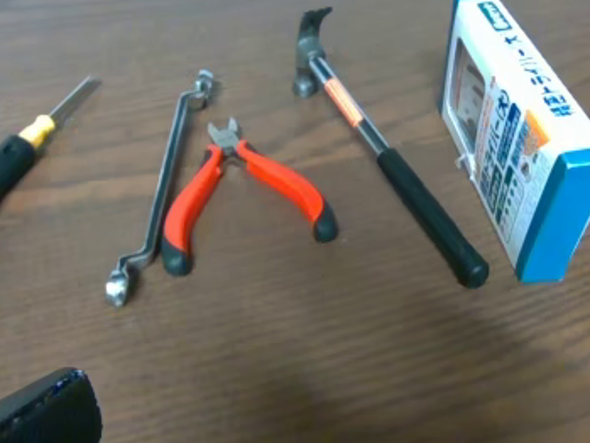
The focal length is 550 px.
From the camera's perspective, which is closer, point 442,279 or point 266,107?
point 442,279

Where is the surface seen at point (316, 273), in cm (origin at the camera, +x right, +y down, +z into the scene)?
(1.1, 2.4, 25.7)

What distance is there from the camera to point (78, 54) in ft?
1.283

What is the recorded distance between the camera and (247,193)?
0.293 metres

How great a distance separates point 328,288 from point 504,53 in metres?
0.132

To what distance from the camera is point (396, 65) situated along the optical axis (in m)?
0.363

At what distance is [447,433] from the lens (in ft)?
0.669

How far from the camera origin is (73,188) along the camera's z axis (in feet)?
1.000

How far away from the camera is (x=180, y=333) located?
242 millimetres

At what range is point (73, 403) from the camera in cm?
9.3

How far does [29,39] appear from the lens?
408 millimetres

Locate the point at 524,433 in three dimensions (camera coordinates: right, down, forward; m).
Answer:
(0.087, 0.080, 0.201)

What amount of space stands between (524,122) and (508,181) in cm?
3.4

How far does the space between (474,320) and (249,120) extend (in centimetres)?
17.8

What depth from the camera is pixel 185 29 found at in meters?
0.406

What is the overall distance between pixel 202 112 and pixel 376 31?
0.475ft

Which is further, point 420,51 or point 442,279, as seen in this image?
point 420,51

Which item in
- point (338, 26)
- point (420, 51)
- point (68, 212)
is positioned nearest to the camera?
point (68, 212)

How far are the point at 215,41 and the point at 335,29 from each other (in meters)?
0.087

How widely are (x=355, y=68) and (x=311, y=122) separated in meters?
0.063

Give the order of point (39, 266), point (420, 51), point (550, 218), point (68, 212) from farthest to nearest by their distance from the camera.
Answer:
point (420, 51)
point (68, 212)
point (39, 266)
point (550, 218)

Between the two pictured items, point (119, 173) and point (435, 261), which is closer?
point (435, 261)

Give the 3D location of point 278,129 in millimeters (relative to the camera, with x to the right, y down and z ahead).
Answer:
(-9, -55, 326)
